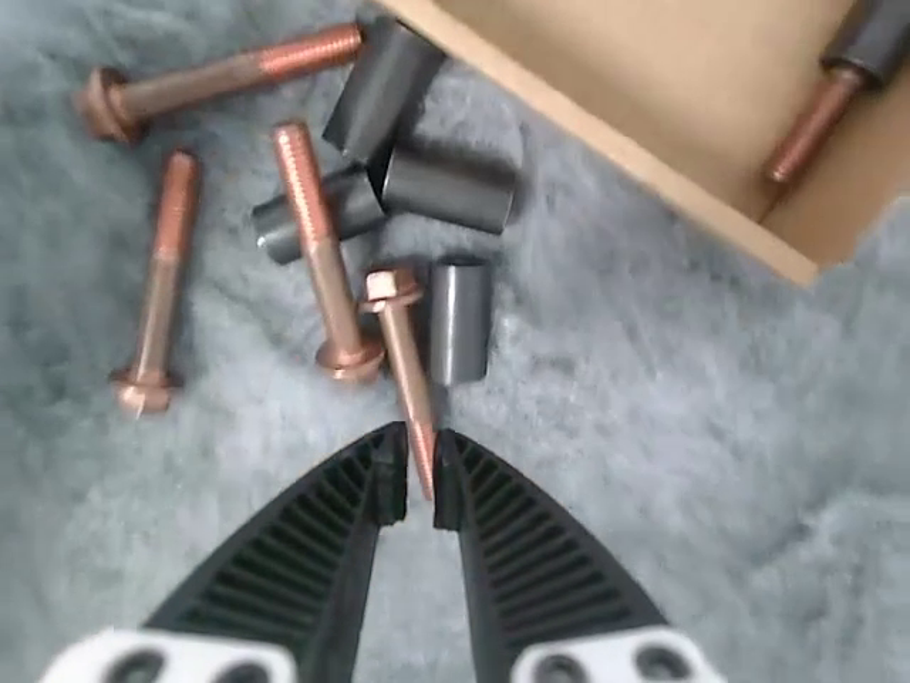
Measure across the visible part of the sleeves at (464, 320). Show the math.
Physical size ≈ 1.8 cm
Edge pixels: (430, 320), (491, 320)
Size in pixels = 491 - 430 = 61 px
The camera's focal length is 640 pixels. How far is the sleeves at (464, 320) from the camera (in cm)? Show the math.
Distance = focal length × physical size / size in pixels = 640 × 1.8 / 61 = 18.9 cm
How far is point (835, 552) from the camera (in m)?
0.22
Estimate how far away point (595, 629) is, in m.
0.08
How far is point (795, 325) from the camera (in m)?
0.20
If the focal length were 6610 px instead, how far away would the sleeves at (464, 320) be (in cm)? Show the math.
Distance = focal length × physical size / size in pixels = 6610 × 1.8 / 61 = 195.0 cm
